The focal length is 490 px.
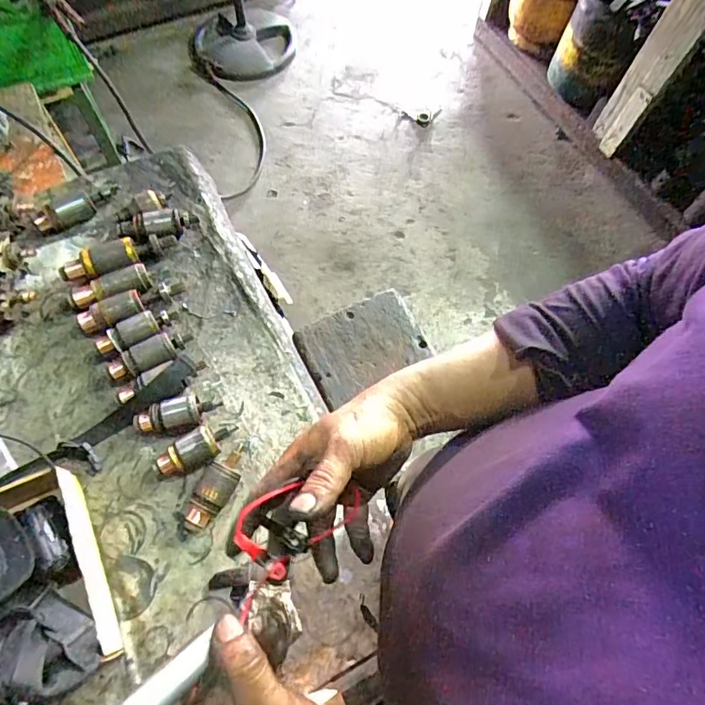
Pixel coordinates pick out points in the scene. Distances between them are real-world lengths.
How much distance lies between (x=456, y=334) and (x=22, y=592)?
1.234m

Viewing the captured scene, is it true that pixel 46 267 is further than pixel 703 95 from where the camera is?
No

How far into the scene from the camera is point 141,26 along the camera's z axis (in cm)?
203.4

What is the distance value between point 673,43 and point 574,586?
5.892 ft

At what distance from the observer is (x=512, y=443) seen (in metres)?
0.320

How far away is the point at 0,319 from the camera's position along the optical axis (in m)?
0.825

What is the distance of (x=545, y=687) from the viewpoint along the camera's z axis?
20.5cm

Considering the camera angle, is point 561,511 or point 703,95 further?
point 703,95

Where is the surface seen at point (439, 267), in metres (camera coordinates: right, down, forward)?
(0.288, -0.282, 1.614)

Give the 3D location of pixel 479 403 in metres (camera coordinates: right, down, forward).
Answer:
(0.101, 0.040, 0.390)

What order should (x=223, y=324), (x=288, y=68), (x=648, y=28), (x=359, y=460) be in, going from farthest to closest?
(x=288, y=68) → (x=648, y=28) → (x=223, y=324) → (x=359, y=460)

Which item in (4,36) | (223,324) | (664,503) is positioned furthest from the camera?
(4,36)

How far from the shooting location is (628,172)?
1.768m

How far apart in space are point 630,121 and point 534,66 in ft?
2.003

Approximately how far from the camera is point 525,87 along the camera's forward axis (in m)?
2.012

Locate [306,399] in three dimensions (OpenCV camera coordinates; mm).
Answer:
(-79, 82, 843)

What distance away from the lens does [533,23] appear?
6.315 feet

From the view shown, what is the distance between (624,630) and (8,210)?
1.101 meters

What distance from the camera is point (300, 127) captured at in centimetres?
184.1

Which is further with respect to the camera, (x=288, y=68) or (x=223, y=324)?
(x=288, y=68)

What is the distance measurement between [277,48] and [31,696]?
85.68 inches

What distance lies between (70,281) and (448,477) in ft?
2.748

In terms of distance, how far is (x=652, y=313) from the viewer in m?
0.339
